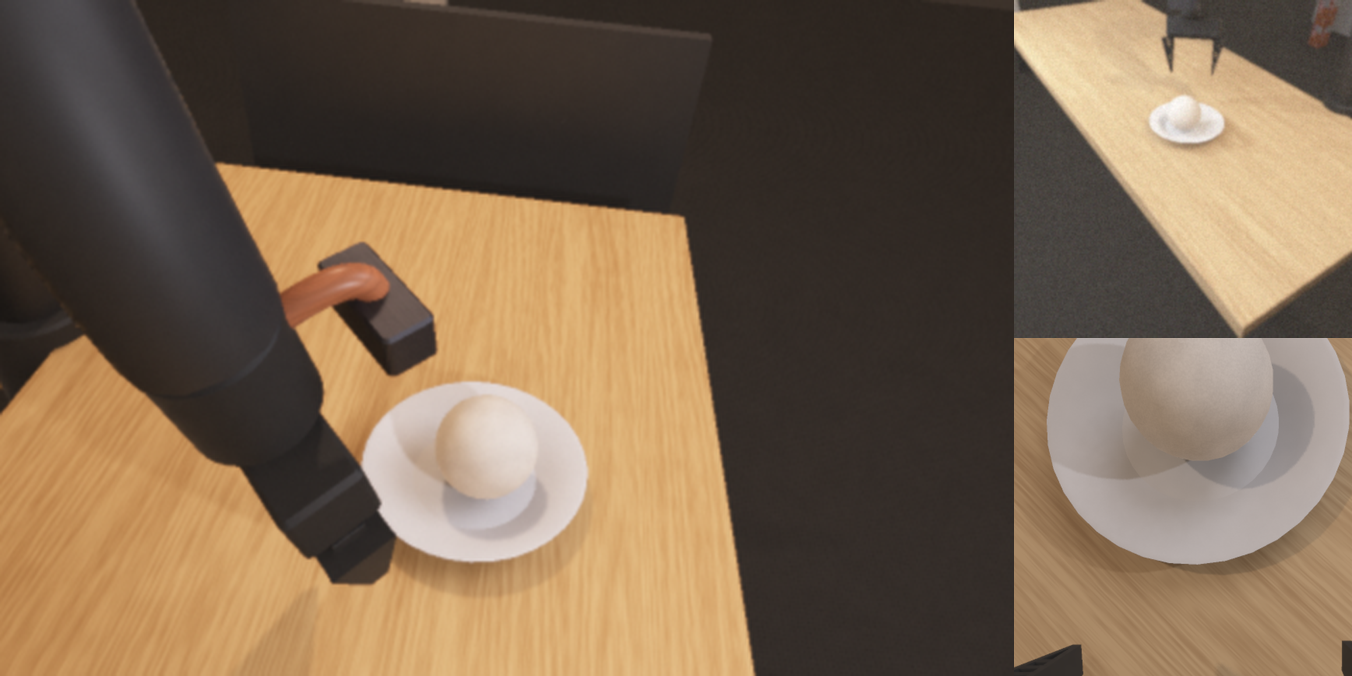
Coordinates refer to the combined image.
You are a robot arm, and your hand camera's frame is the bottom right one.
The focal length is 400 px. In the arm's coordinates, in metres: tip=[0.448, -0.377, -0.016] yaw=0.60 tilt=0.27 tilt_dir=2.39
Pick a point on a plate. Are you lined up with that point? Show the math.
Plate: pixel (1190, 494)
Spot straight below the gripper: (1229, 632)
Offset right in the picture ≈ -0.019 m
Offset up in the picture ≈ 0.069 m
Picture right, in the arm's axes = (cos(yaw), sin(yaw)) = (cos(0.60), sin(0.60)) = (0.825, 0.565)
Picture up, in the arm's axes = (-sin(yaw), cos(yaw)) = (-0.565, 0.825)
Move = offset right × picture right + offset up × picture up = -0.019 × (0.825, 0.565) + 0.069 × (-0.565, 0.825) = (-0.055, 0.046) m
Target = tip + move = (0.448, -0.377) + (-0.055, 0.046) = (0.393, -0.331) m
Distance to move = √((-0.055)² + 0.046²) = 0.072 m
Lined up (within 0.02 m)? 0.072 ≥ 0.02, so no
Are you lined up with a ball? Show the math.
Ball: pixel (1196, 393)
Spot straight below the gripper: (1229, 632)
Offset right in the picture ≈ -0.005 m
Offset up in the picture ≈ 0.093 m
Picture right, in the arm's axes = (cos(yaw), sin(yaw)) = (cos(0.60), sin(0.60)) = (0.825, 0.565)
Picture up, in the arm's axes = (-sin(yaw), cos(yaw)) = (-0.565, 0.825)
Move = offset right × picture right + offset up × picture up = -0.005 × (0.825, 0.565) + 0.093 × (-0.565, 0.825) = (-0.057, 0.074) m
Target = tip + move = (0.448, -0.377) + (-0.057, 0.074) = (0.391, -0.303) m
Distance to move = √((-0.057)² + 0.074²) = 0.093 m
Lined up (within 0.02 m)? 0.093 ≥ 0.02, so no
